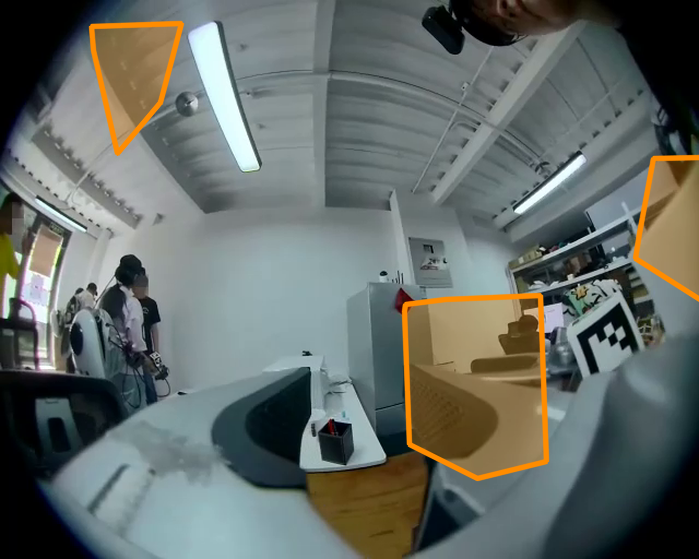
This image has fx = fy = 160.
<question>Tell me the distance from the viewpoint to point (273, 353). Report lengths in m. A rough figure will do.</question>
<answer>1.4 m</answer>
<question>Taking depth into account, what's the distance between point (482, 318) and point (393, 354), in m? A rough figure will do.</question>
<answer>1.3 m</answer>
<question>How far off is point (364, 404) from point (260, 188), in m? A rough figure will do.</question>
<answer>2.5 m</answer>
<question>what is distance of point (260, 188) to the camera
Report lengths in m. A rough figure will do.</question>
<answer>1.7 m</answer>
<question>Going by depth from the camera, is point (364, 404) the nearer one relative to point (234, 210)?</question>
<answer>Yes</answer>
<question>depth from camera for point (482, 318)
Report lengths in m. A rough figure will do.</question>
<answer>1.6 m</answer>
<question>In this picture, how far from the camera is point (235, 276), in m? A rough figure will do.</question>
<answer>1.5 m</answer>
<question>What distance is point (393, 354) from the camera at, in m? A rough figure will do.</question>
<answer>1.0 m</answer>
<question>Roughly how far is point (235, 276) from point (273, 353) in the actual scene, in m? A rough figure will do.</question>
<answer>0.9 m</answer>
